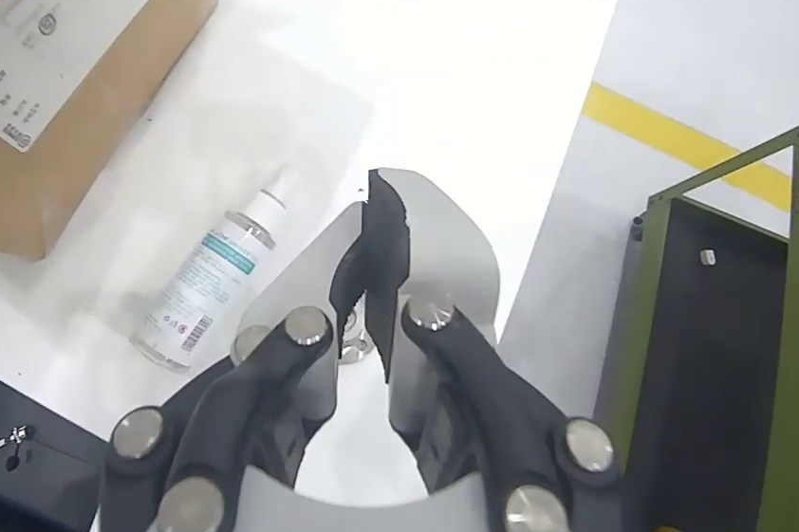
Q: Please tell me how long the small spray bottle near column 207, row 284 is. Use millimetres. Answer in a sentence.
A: At its longest, the small spray bottle near column 207, row 284 measures roughly 137 mm.
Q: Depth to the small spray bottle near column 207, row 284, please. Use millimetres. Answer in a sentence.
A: The z-distance from the camera to the small spray bottle near column 207, row 284 is 262 mm.
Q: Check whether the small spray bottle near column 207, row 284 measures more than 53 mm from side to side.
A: No
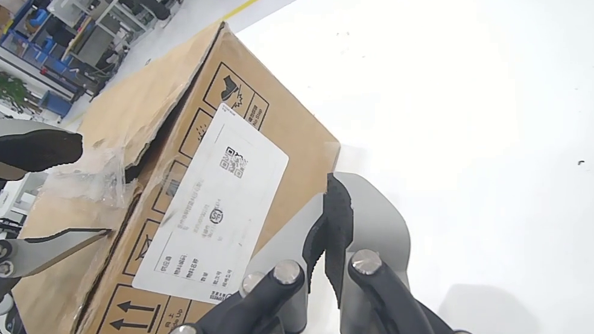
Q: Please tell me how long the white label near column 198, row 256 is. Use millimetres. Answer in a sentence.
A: At its longest, the white label near column 198, row 256 measures roughly 126 mm.
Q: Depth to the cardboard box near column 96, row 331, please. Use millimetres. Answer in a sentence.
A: The z-distance from the camera to the cardboard box near column 96, row 331 is 147 mm.
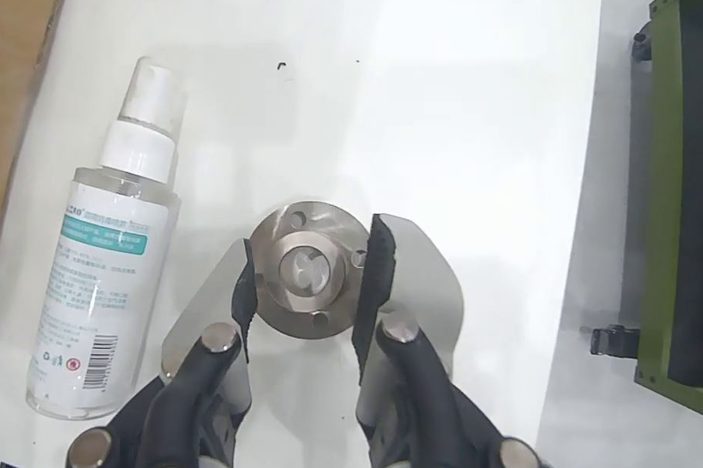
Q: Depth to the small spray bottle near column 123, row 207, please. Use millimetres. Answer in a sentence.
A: The z-distance from the camera to the small spray bottle near column 123, row 207 is 135 mm.
